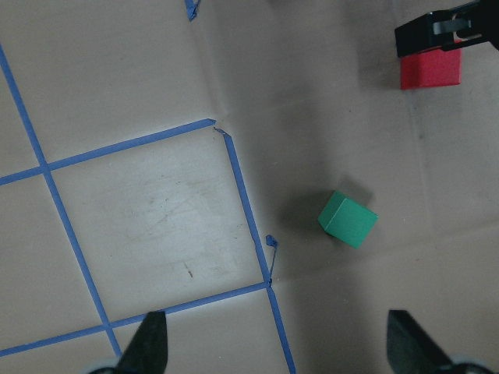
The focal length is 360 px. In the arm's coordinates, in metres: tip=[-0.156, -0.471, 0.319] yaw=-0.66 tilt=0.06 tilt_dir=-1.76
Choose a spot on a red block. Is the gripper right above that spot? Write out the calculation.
Red block: pixel (435, 68)
Going straight down, the gripper lands at: (256, 191)
Offset right in the image ~ 0.202 m
Offset up in the image ~ 0.146 m
Image right, in the arm's axes = (cos(yaw), sin(yaw)) = (cos(-0.66), sin(-0.66)) = (0.790, -0.613)
Image up, in the arm's axes = (-sin(yaw), cos(yaw)) = (0.613, 0.790)
Move = offset right * image right + offset up * image up = 0.202 * (0.790, -0.613) + 0.146 * (0.613, 0.790) = (0.249, -0.008) m
Target = tip + move = (-0.156, -0.471) + (0.249, -0.008) = (0.093, -0.479) m
Distance to move = sqrt(0.249**2 + (-0.008)**2) = 0.249 m
Lined up (within 0.02 m)? 0.249 >= 0.02, so no
